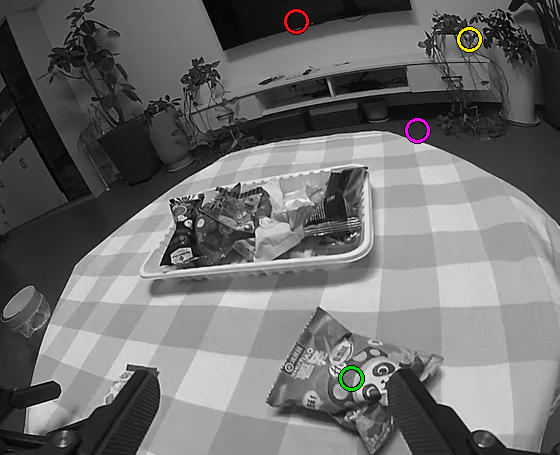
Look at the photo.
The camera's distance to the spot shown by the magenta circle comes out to 5.8 ft.
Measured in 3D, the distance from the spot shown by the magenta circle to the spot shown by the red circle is 3.5 ft.
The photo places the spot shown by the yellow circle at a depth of 4.8 ft.
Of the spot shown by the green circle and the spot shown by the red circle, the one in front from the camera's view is the spot shown by the green circle.
